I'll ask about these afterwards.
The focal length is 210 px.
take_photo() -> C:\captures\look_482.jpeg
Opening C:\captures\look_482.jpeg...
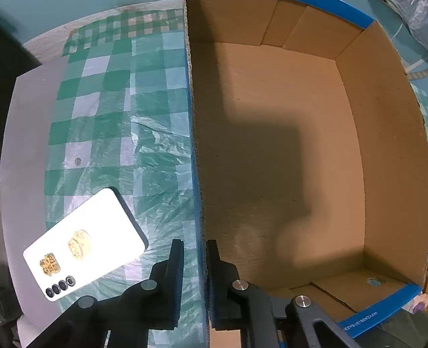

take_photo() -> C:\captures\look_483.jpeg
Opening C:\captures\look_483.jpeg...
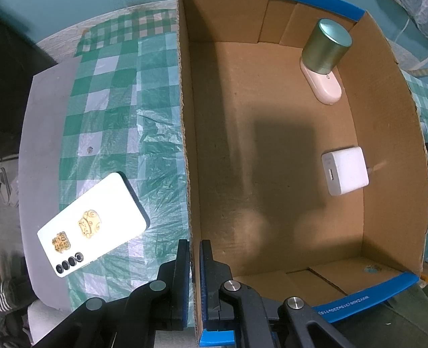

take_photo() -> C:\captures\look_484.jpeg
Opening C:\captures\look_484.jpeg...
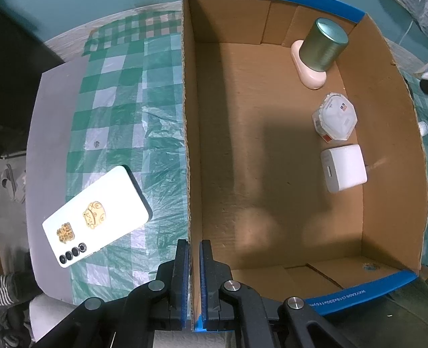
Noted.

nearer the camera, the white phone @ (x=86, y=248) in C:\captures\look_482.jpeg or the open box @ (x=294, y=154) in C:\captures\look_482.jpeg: the white phone
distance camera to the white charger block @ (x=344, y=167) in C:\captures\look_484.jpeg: 19.8 cm
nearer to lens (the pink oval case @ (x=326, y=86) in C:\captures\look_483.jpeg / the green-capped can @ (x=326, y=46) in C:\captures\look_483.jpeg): the green-capped can
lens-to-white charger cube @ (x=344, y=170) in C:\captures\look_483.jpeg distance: 19.4 cm
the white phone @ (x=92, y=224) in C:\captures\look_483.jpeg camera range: 20.2 cm
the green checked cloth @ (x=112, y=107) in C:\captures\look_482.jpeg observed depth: 19.7 cm
